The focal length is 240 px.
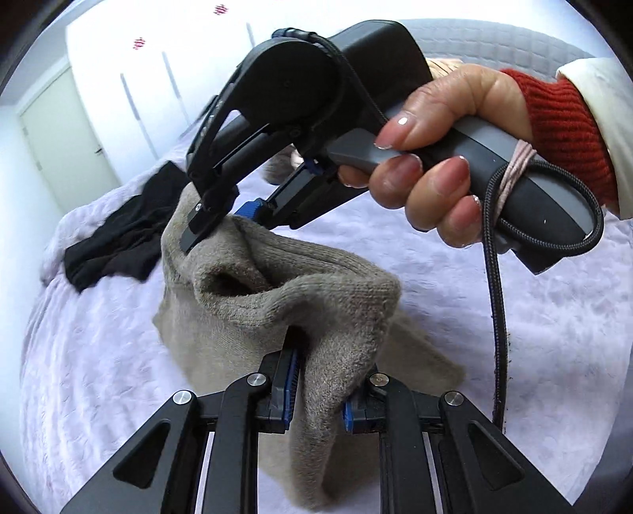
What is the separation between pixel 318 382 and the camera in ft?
0.279

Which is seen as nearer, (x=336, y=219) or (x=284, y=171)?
(x=336, y=219)

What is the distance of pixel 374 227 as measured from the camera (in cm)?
39.0

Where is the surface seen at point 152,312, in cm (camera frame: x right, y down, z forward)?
(-28.7, 7.6, 34.5)

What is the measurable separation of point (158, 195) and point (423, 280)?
0.693 m

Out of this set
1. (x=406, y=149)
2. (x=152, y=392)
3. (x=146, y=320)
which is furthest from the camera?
(x=146, y=320)

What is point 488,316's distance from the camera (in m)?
0.249

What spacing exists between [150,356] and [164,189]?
1.647 feet

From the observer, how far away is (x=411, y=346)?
0.787 ft

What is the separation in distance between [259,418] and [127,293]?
0.498 metres

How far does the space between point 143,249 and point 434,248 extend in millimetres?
593

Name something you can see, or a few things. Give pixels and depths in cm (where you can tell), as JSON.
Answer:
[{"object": "black garment", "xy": [119, 237], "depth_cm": 48.2}, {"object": "beige knit garment", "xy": [277, 308]}, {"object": "lilac bedspread", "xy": [514, 336], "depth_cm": 22.0}]

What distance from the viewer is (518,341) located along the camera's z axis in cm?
21.5

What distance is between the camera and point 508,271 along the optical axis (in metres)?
0.284

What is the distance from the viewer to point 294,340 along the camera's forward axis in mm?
100

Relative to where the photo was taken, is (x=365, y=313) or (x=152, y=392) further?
(x=152, y=392)

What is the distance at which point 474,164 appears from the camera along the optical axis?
7.6 cm

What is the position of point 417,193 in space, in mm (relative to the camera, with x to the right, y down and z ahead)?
(39, -29, 86)
